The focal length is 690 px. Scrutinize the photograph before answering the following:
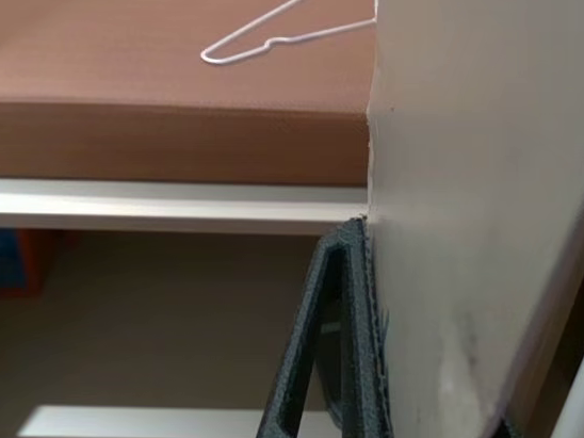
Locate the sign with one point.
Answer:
(515,110)

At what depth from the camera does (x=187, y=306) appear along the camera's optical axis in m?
1.050

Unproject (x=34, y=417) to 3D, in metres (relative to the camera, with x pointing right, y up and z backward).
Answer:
(-0.340, -0.262, -0.897)

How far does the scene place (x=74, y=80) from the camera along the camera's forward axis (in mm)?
671

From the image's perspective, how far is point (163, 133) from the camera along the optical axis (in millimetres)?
666

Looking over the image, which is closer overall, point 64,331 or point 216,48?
point 216,48

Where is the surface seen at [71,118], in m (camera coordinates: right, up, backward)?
(-0.206, 0.093, -0.660)

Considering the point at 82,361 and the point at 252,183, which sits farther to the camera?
the point at 82,361

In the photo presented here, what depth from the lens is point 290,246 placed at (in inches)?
45.22

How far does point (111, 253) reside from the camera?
1140mm

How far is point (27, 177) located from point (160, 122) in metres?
0.153

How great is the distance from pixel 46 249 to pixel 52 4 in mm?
405

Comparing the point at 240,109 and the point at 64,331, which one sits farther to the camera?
the point at 64,331

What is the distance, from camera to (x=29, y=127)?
667 millimetres

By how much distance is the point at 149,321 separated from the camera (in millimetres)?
1027

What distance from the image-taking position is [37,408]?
90.6 cm

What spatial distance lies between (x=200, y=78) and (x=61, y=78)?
0.132 meters

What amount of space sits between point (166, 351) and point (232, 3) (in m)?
0.478
